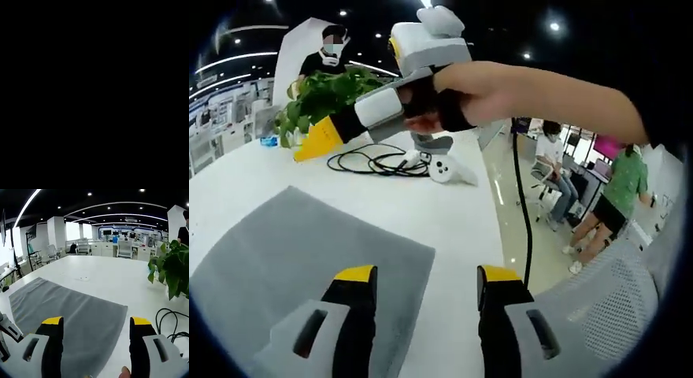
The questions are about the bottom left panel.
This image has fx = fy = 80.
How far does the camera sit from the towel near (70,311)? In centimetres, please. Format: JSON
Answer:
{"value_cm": 30.3}
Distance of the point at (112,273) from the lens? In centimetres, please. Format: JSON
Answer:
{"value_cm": 56.3}
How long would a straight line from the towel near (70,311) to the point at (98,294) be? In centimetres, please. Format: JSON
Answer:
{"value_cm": 15.4}
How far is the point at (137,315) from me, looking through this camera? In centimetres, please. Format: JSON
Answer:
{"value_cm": 26.2}
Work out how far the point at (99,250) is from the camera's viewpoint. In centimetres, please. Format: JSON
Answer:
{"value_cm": 269.2}
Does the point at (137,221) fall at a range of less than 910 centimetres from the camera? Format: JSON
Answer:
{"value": true}
